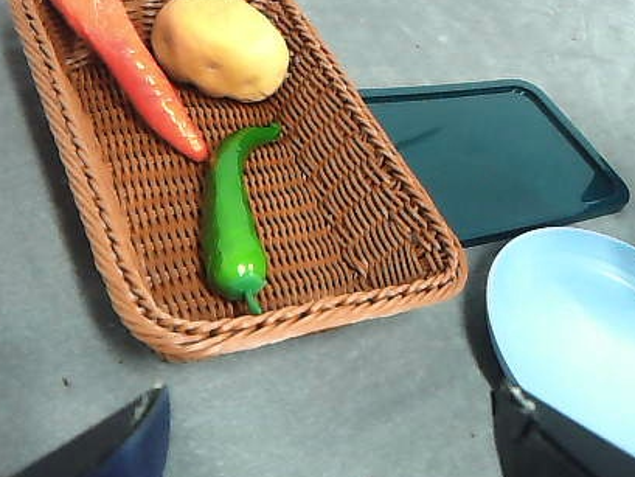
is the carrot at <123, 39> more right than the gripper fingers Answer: nope
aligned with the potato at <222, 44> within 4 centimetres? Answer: nope
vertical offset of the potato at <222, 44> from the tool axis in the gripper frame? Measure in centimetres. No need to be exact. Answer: Move 5 centimetres up.
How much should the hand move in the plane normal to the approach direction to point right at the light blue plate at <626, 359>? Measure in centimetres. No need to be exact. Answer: You'd move 19 centimetres right and 15 centimetres down.
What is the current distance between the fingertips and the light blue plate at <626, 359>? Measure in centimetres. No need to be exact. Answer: The gap is 39 centimetres.
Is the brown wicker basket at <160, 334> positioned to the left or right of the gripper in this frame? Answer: The answer is left.
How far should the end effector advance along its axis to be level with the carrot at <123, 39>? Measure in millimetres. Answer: Approximately 322 millimetres.
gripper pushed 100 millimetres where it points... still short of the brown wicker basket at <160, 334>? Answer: yep
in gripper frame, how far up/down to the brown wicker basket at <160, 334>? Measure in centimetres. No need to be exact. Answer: It's 6 centimetres down.
